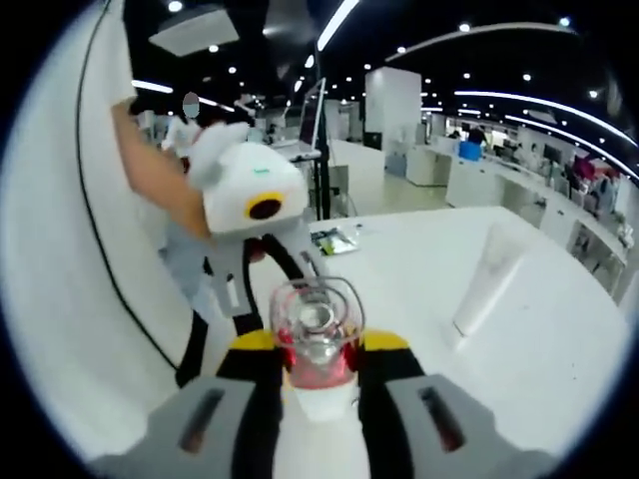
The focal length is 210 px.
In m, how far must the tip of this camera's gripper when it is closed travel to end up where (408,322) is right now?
0.223

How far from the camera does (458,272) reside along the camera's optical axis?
1.252 feet

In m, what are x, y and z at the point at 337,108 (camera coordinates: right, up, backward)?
(0.440, 3.345, -4.651)

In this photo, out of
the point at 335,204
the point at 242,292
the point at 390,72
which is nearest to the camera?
the point at 242,292

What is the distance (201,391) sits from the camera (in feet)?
0.149

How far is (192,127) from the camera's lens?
143.8 centimetres

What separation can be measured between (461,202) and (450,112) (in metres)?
3.545

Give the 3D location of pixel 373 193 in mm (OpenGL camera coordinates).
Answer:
(550, 465, -2096)

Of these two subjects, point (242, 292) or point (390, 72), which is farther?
point (390, 72)

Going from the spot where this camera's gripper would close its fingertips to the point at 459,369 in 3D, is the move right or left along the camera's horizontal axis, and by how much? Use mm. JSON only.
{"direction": "right", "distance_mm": 183}

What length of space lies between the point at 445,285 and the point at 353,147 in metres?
2.295

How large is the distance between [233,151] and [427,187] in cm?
388.0

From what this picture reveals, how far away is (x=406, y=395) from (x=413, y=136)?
410.2cm

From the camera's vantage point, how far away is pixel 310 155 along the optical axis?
2.008 feet

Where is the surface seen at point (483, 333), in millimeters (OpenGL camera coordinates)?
(270, -159, -241)

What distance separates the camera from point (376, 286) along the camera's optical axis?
14.61 inches

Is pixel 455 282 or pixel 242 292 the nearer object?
pixel 242 292

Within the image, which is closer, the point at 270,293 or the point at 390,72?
the point at 270,293

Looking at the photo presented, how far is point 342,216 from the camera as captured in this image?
7.279 feet

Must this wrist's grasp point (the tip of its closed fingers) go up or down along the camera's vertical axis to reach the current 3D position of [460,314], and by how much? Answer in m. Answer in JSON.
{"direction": "down", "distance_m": 0.051}

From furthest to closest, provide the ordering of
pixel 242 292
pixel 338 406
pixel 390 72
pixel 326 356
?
pixel 390 72, pixel 338 406, pixel 242 292, pixel 326 356

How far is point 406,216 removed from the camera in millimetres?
640

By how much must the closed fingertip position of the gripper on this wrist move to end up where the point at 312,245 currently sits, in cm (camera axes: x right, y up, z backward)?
(-1.9, 4.8, -5.7)

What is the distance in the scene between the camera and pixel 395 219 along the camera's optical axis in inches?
24.43

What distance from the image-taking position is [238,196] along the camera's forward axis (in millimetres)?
116

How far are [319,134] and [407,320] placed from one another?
0.729m

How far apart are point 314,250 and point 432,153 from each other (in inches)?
148.64
